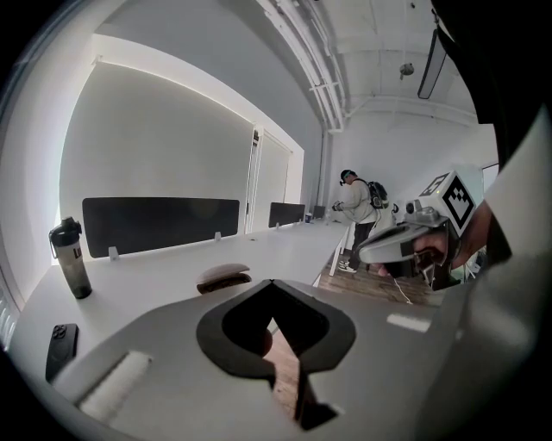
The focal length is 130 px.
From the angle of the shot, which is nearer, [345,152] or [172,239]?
[172,239]

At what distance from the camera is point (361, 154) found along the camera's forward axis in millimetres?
2601

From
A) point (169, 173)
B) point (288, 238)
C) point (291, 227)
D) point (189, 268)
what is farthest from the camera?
point (291, 227)

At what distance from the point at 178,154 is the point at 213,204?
0.390 meters

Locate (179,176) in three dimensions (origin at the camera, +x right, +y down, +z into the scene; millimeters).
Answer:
(-572, -255, 673)

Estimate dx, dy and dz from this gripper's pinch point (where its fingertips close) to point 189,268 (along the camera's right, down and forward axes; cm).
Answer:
(-33.3, 14.1, 32.2)

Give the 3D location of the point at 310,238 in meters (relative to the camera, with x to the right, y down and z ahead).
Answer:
(0.309, 0.170, 1.063)

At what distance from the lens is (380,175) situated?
2413 millimetres

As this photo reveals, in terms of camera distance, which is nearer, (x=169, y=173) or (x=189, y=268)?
(x=189, y=268)

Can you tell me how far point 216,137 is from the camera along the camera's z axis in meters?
0.826

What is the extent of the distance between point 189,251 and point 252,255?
311mm

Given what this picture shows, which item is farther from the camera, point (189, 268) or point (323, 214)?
point (323, 214)

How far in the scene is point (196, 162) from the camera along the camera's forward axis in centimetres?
74.4

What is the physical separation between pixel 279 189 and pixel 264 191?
356mm

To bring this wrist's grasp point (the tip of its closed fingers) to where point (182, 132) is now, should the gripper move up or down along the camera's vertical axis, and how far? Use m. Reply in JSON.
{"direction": "up", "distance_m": 0.582}

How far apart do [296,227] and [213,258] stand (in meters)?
1.020

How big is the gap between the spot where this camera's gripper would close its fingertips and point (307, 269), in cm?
48.8

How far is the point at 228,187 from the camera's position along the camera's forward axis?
1000 millimetres

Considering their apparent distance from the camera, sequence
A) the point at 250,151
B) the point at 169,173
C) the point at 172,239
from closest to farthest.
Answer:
the point at 172,239 < the point at 169,173 < the point at 250,151

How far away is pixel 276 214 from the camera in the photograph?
4.041ft

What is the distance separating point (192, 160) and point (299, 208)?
1.293 metres

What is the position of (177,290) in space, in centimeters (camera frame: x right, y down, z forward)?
(-28.7, 21.7, 30.5)

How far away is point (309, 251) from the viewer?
0.753m

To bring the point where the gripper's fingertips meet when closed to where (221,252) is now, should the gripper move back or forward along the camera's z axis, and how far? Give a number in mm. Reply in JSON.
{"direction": "forward", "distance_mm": 502}

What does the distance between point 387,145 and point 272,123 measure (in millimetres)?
2990

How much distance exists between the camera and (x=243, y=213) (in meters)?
1.189

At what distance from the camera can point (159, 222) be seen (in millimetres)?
472
